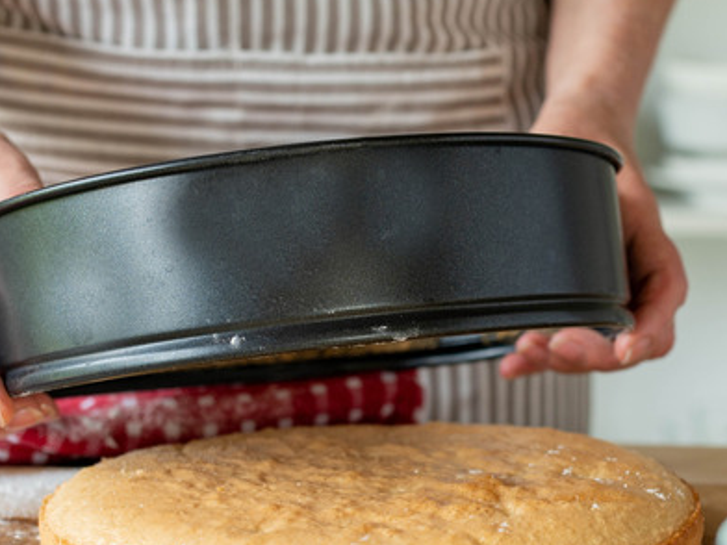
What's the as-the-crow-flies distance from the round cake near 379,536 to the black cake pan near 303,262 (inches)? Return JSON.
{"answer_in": 4.8}
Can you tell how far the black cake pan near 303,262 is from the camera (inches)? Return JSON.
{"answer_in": 29.3}
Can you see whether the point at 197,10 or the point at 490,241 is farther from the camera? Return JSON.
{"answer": "point at 197,10"}
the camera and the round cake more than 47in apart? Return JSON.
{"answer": false}
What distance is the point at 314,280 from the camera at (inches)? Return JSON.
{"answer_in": 29.3}
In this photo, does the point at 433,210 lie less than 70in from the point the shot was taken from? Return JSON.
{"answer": true}
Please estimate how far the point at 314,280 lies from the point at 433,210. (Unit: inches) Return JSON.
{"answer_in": 2.1}
